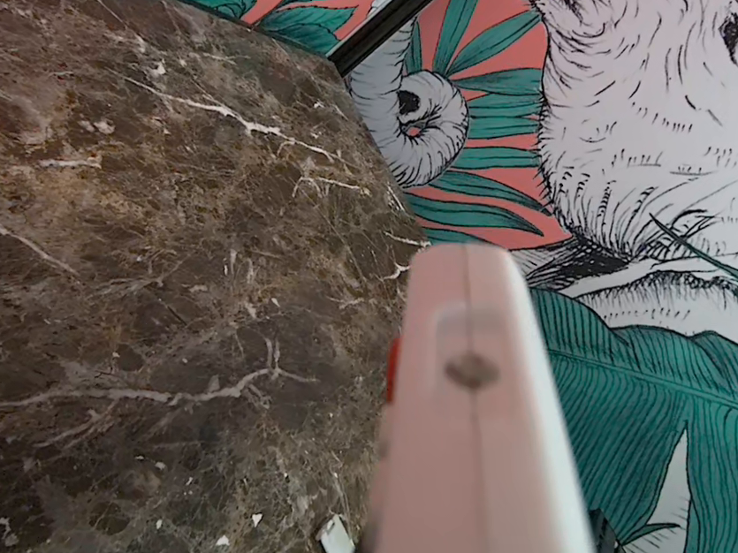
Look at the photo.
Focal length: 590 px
the spot at pixel (407,357) distance from viewpoint:
7.2 centimetres
depth of the spot at pixel (363,396):
54.6 centimetres
the spot at pixel (259,337) compared to the spot at pixel (247,22), nearer:
The spot at pixel (259,337)
the spot at pixel (313,236)/the spot at pixel (221,208) farther from lens:
The spot at pixel (313,236)
